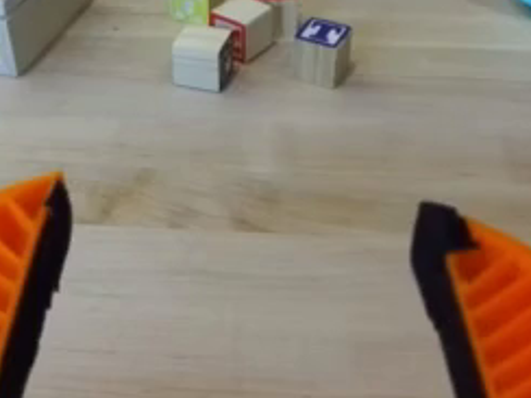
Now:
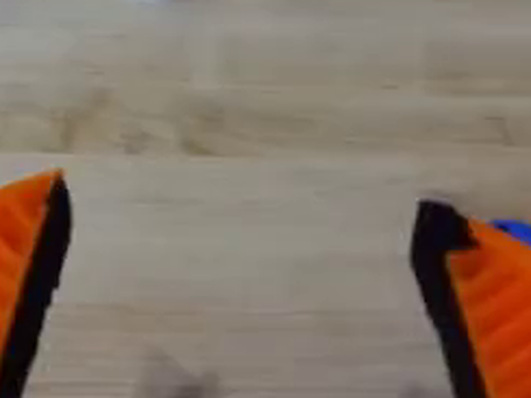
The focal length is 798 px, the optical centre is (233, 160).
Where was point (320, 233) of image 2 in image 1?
[396, 312]
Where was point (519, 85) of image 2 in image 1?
out of view
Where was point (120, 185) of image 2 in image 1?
[162, 257]
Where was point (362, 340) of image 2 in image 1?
out of view
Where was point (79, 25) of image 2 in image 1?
[128, 115]
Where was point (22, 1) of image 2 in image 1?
[72, 95]
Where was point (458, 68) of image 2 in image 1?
out of view
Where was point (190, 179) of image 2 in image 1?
[241, 253]
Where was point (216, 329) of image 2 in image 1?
out of view
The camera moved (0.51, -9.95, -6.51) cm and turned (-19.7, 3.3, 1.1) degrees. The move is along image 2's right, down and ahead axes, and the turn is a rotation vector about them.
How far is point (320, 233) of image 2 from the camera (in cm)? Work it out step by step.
Match in image 1: (396, 312)
Lens distortion: small
With the camera's turn undone = (396, 312) rotated by (19.7, -3.3, -1.1) degrees = (348, 32)
Disparity in y = 32 − 233 = -201 px
Pixels from centre = 32 − 160 = -128 px
Depth = (focal length × move down − pixels from centre × move ahead) ÷ disparity = (798 × (-9.95) − (-128) × (-6.51)) ÷ (-201) = (-7940.1 − 833.28) ÷ (-201) = -8773.38 ÷ (-201) = 43.6 cm
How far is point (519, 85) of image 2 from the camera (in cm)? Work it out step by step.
Match in image 1: out of view, so can't triangulate
Estimated depth ≈ 49.1 cm
